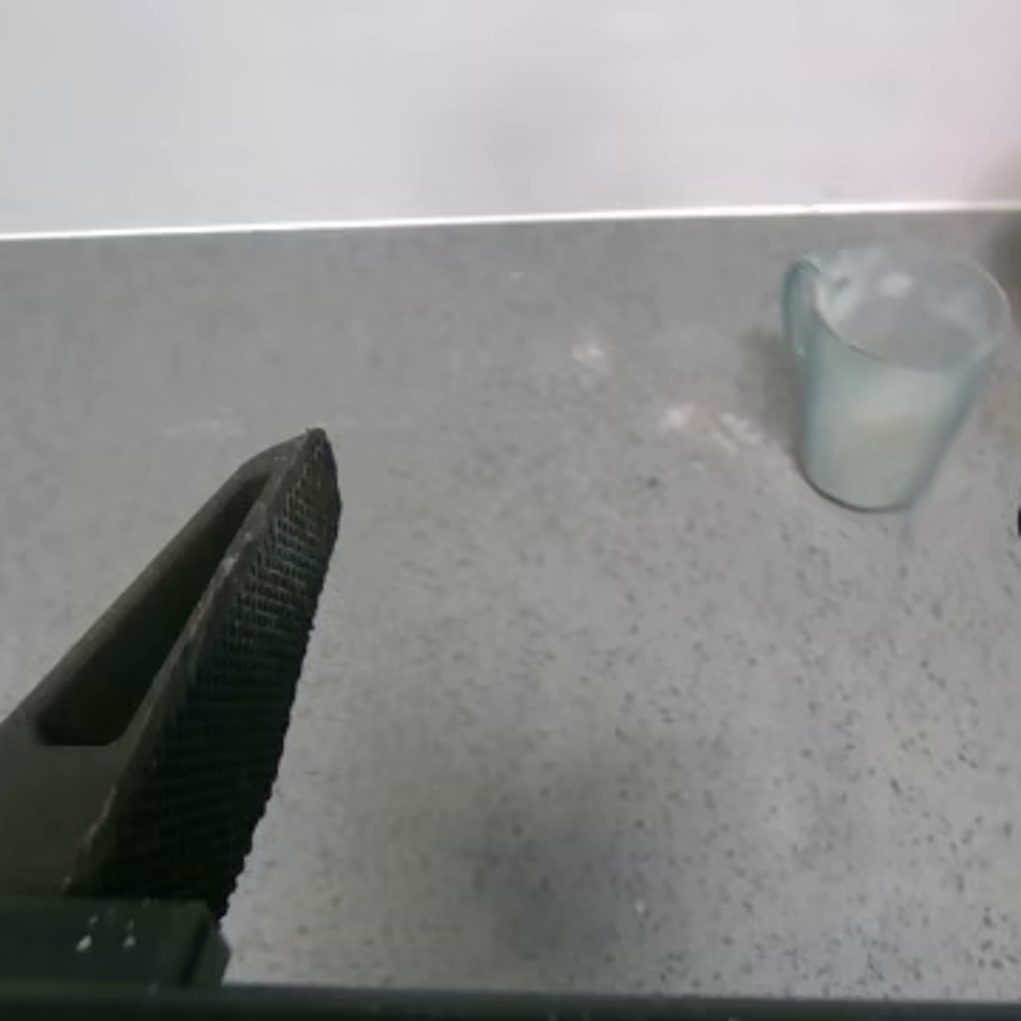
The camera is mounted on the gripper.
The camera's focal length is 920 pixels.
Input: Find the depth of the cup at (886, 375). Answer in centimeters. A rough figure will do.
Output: 39 centimeters
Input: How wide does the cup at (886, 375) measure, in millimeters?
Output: 82 millimeters
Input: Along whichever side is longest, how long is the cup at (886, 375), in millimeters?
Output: 127 millimeters
